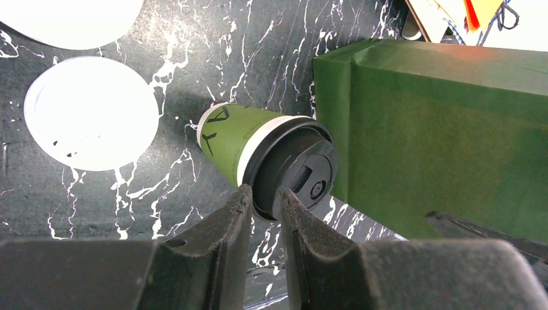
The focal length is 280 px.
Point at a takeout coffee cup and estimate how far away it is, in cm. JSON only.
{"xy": [271, 151], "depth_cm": 19.2}
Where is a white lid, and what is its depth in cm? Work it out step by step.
Location: (90, 106)
Opposite edges: (50, 155), (134, 71)
Apparent span = sqrt((134 - 50)**2 + (155 - 71)**2) = 119 px
True span ~ 8.7 cm
Distance from the camera = focal length * true span / apparent span = 280 * 8.7 / 119 = 20.5 cm
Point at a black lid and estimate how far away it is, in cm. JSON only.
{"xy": [293, 163], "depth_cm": 18.7}
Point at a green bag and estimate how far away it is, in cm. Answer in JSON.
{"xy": [432, 109], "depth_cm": 24.7}
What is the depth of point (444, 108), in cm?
23.8
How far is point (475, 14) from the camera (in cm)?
42.7
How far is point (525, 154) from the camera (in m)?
0.203
